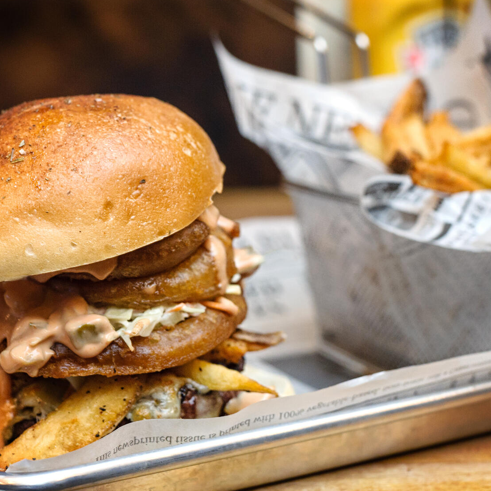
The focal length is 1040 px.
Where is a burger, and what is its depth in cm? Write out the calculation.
Pixel: (87, 275)
Endpoints: (85, 97), (87, 443)
Apparent span = √((87 - 85)² + (443 - 97)²) = 346 px
Real span ≈ 12.7 cm
Depth = focal length · real span / apparent span = 1040 · 12.7 / 346 = 38.2 cm
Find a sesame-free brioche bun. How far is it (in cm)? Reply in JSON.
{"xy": [63, 188], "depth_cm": 36.3}
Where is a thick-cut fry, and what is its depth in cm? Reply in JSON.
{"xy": [73, 421], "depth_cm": 37.8}
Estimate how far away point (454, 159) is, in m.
0.478
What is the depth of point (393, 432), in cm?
41.1
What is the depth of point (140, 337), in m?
0.383
